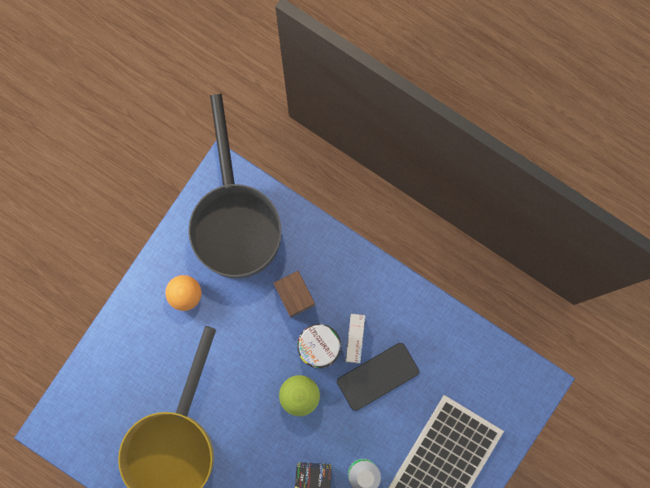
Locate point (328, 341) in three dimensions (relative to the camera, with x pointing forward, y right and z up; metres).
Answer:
(3.042, 0.007, -0.176)

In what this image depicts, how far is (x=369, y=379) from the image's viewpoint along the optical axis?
312.9cm

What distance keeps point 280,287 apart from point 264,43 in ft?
3.898

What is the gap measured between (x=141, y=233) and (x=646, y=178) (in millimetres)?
1237

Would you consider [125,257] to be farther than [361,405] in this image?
Yes

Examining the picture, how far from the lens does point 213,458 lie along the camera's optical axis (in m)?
3.083

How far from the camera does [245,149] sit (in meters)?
4.096

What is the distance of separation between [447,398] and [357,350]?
0.647 feet

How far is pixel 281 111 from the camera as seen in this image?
13.464 feet

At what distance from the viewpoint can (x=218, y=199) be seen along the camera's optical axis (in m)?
3.162

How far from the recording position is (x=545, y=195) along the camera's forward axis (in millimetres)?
2997

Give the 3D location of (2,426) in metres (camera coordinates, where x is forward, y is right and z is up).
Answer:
(4.036, -0.776, -0.439)

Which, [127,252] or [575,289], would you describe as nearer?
[575,289]

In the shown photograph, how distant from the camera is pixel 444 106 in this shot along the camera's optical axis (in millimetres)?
2916

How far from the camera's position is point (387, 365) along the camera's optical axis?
3.131 metres

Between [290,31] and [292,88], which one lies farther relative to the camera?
[292,88]

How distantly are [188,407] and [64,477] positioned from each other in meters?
1.088
